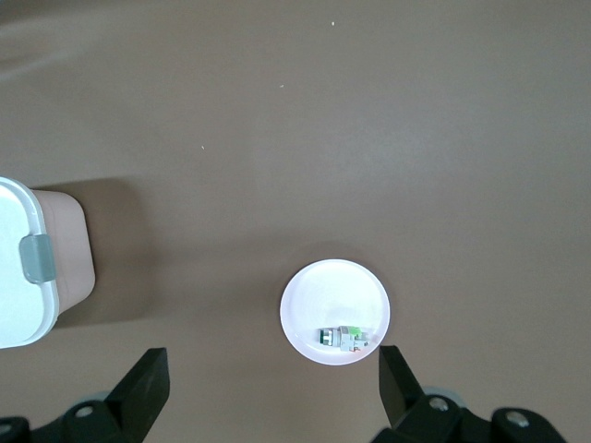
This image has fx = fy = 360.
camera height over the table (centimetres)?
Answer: Roughly 60.2 centimetres.
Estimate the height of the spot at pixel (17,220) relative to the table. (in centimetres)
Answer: Roughly 15.5 centimetres.
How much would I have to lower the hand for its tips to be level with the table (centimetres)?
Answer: Roughly 44.6 centimetres.
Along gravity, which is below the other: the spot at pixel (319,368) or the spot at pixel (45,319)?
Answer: The spot at pixel (319,368).
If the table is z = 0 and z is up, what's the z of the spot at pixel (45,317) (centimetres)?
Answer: Roughly 15.3 centimetres.
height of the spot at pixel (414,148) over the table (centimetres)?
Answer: Roughly 0.0 centimetres.
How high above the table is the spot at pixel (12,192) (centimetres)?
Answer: Roughly 15.5 centimetres.
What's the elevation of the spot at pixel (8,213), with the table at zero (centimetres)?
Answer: Roughly 15.5 centimetres.
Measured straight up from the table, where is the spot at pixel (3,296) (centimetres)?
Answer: Roughly 15.4 centimetres.
